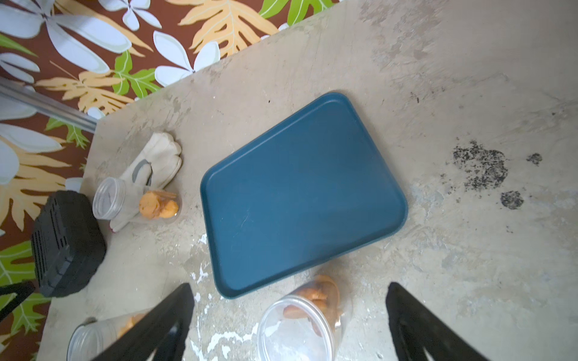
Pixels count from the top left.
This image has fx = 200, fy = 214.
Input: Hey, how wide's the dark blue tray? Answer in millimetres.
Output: 220
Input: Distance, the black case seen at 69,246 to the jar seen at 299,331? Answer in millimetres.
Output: 560
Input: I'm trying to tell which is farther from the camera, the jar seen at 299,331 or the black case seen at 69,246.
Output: black case
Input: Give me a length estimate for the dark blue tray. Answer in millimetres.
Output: 310
